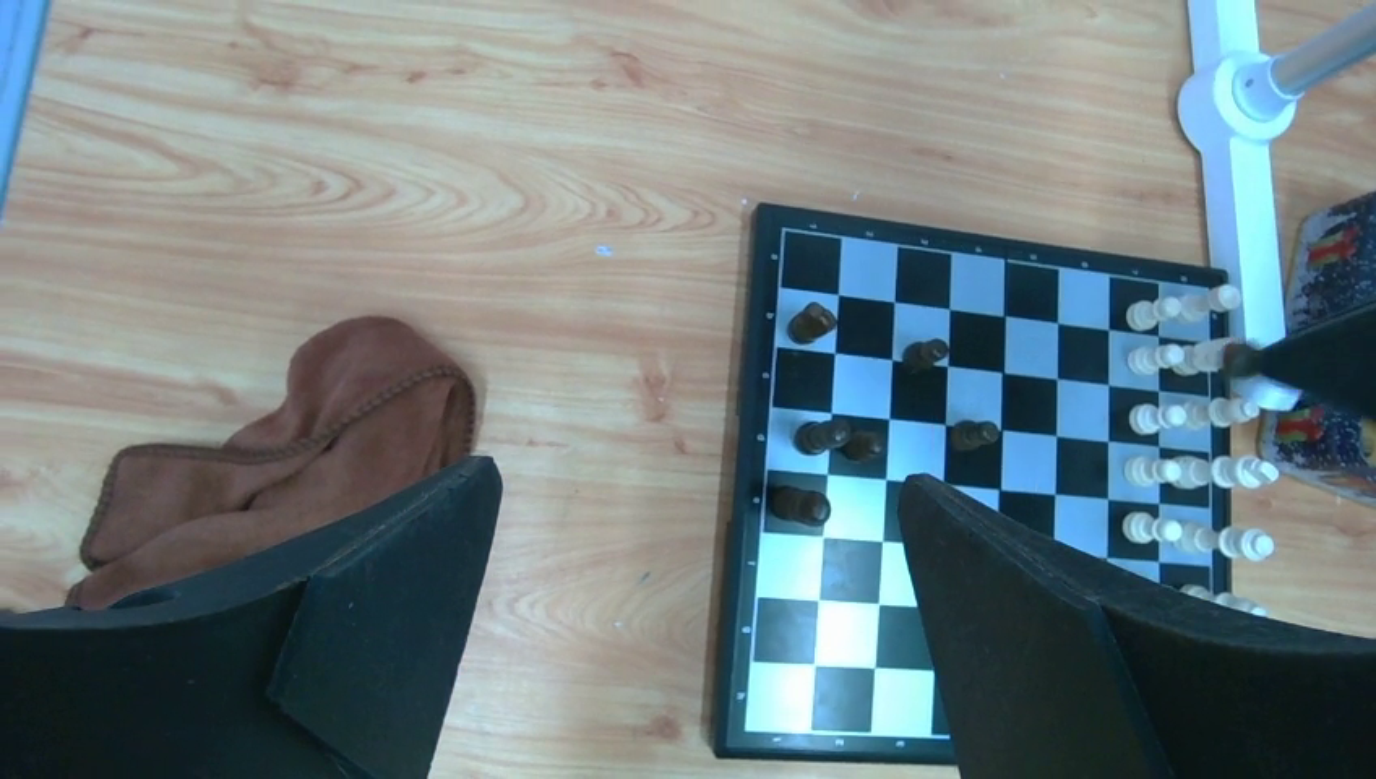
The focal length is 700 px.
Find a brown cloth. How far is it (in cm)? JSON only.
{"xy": [370, 426], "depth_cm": 30.5}
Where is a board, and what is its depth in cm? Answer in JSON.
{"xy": [828, 697], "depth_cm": 34.6}
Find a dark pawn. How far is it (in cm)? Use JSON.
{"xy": [815, 323], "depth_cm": 33.5}
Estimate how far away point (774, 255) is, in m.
0.369
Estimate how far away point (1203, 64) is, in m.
0.428
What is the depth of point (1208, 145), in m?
0.422
